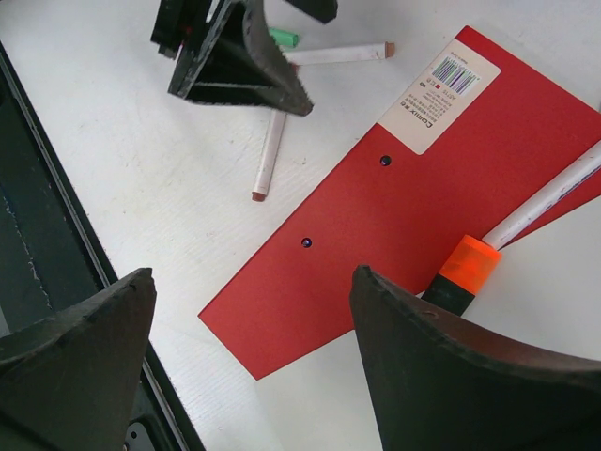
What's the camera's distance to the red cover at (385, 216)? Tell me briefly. It's 30.1 cm away.
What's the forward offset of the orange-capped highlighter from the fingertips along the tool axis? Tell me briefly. Around 6.9 cm forward.
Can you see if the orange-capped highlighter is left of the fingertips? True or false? False.
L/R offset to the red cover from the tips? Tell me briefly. 9.8 cm to the right, roughly.
